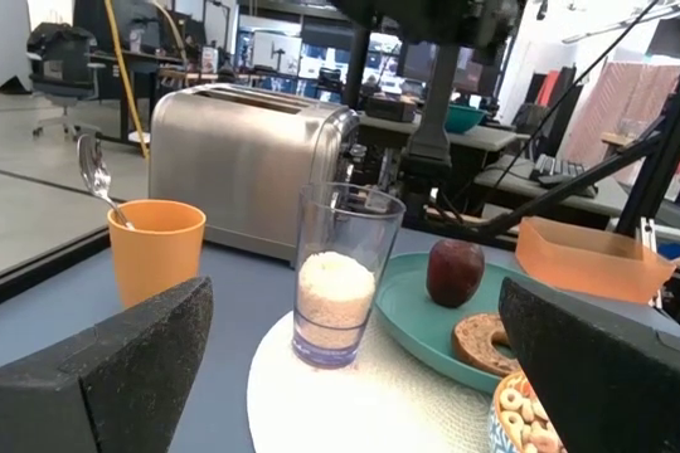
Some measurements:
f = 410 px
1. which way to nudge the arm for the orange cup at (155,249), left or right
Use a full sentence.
Relative to my fingers, the orange cup at (155,249) is on my left.
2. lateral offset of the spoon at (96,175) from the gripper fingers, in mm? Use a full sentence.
Laterally, the spoon at (96,175) lies away from the gripper tips by 198 mm left.
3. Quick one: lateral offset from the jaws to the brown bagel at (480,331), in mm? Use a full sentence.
To line the gripper up with the brown bagel at (480,331), it needs to move 152 mm right.
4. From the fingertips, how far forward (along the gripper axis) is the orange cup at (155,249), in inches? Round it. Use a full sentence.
Depth-wise, along the approach, the orange cup at (155,249) lies in front of the fingers by 8 in.
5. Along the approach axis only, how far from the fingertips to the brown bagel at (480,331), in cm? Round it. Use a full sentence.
Along the gripper's pointing direction, the brown bagel at (480,331) lies ahead of the fingertips by 26 cm.
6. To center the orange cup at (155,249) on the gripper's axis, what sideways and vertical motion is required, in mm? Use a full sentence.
To center the orange cup at (155,249) on the tool axis, the gripper moves 147 mm left and 74 mm down.
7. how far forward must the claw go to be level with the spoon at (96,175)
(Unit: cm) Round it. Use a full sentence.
Along the gripper's pointing direction, the spoon at (96,175) lies ahead of the fingertips by 24 cm.
